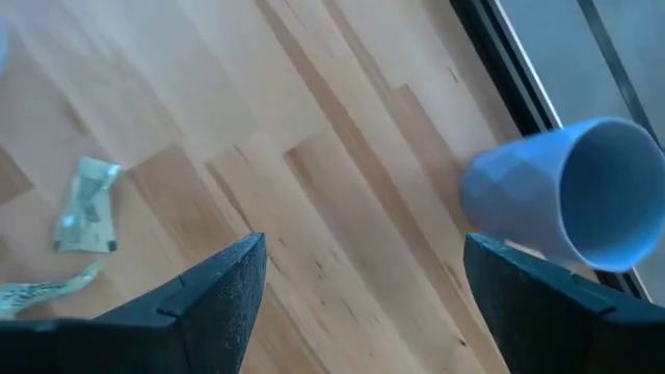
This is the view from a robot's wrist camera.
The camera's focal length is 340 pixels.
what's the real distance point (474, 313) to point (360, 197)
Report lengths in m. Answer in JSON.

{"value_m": 0.141}

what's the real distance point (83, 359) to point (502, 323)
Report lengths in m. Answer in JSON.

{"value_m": 0.088}

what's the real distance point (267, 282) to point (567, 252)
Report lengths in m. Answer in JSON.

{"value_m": 0.187}

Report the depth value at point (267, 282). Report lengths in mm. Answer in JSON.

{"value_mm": 237}

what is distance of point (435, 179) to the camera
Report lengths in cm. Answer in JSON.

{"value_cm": 27.0}

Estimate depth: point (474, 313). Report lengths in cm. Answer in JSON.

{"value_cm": 28.1}

